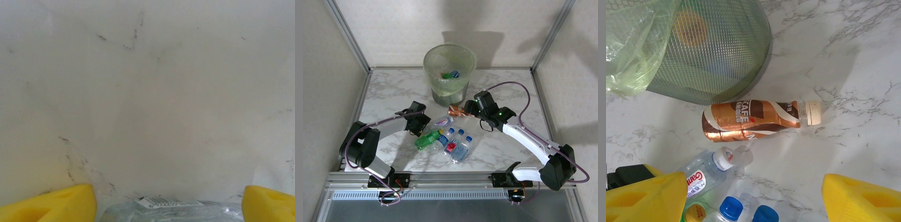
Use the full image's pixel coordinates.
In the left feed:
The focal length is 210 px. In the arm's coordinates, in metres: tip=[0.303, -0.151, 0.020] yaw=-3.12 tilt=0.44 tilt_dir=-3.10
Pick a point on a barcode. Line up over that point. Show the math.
Barcode: pixel (163, 203)
Where the gripper would land: (160, 180)
Offset right in the picture: about 0.001 m
Offset up in the picture: about -0.015 m
Picture right, in the arm's axes = (cos(yaw), sin(yaw)) = (cos(-3.12), sin(-3.12)) = (-1.000, -0.022)
Picture up, in the arm's axes = (-sin(yaw), cos(yaw)) = (0.022, -1.000)
Move = offset right * picture right + offset up * picture up = 0.001 * (-1.000, -0.022) + (-0.015) * (0.022, -1.000) = (-0.001, 0.015) m
New position = tip + move = (0.303, -0.151) + (-0.001, 0.015) = (0.302, -0.136) m
Distance to move = sqrt((-0.001)^2 + 0.015^2) = 0.015 m
Lined up before moving (within 0.02 m)? 0.015 < 0.02, so yes
